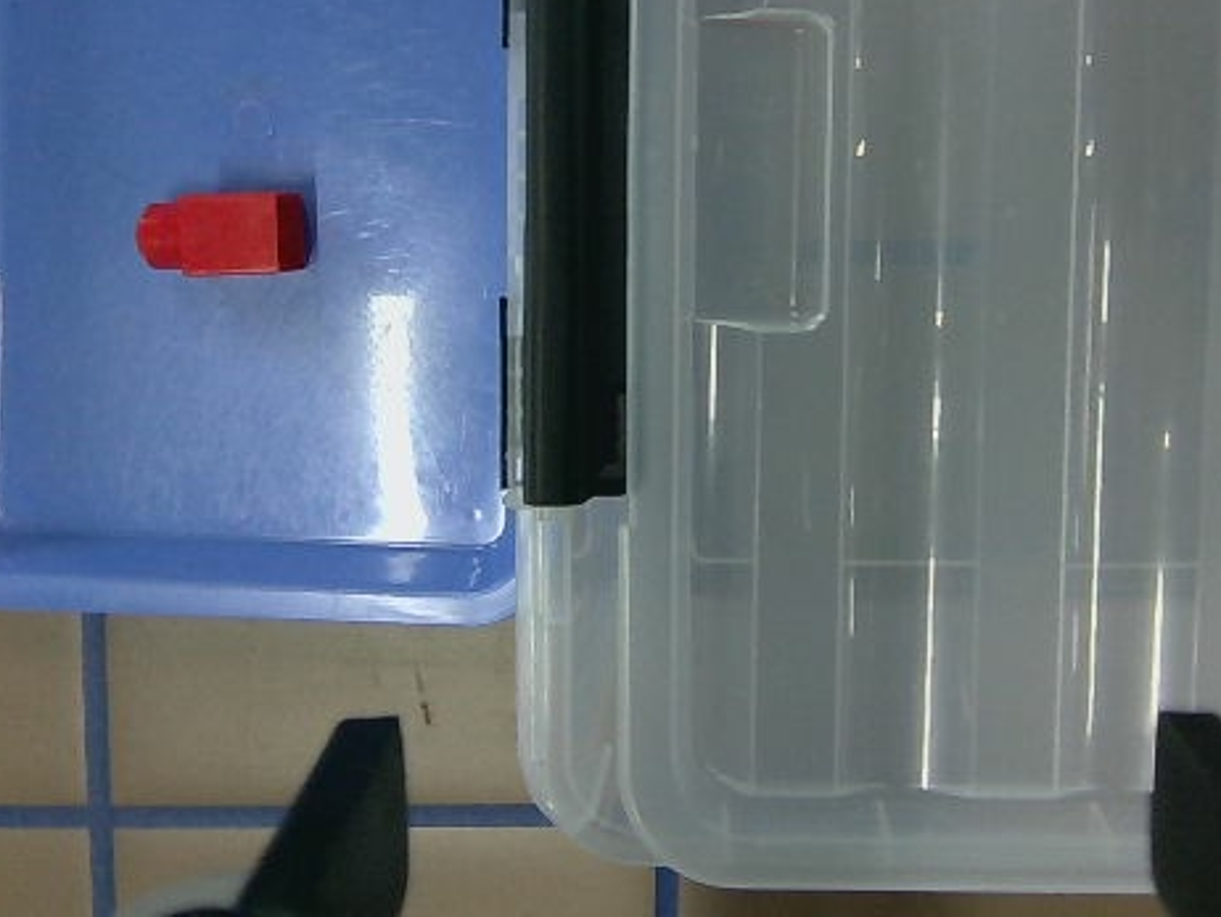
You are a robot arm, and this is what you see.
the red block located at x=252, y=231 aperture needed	3 centimeters
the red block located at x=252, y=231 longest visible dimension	6 centimeters
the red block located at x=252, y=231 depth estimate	46 centimeters
